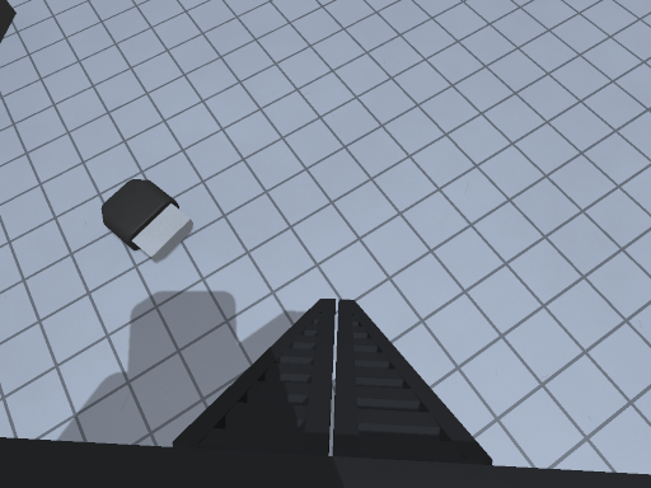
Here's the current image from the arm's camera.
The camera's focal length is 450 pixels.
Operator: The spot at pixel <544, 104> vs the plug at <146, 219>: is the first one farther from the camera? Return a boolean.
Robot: True
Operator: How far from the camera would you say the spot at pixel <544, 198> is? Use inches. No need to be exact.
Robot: Depth: 8 inches.
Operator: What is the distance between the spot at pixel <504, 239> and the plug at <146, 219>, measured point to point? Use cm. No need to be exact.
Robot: Just about 15 centimeters.
